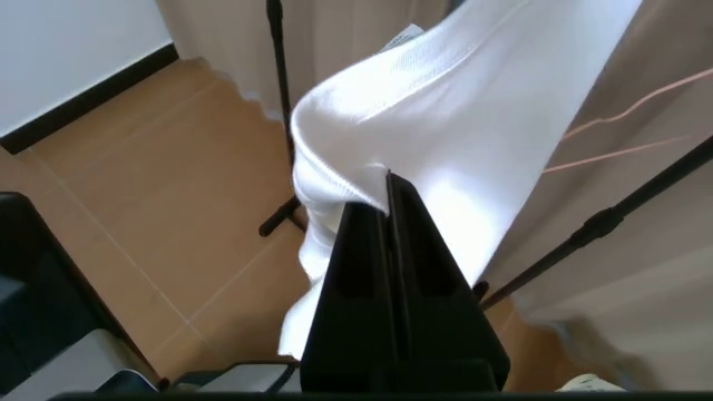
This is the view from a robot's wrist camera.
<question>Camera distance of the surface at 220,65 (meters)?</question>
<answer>Its depth is about 1.69 meters.</answer>
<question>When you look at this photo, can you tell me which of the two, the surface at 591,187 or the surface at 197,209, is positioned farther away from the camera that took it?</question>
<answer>The surface at 197,209 is further away.</answer>
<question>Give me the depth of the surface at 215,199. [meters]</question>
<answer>The camera is 1.46 meters from the surface at 215,199.</answer>
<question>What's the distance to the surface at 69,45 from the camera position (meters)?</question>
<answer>That's 1.46 meters.</answer>
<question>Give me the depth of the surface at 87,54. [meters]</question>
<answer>Close to 1.53 meters.</answer>
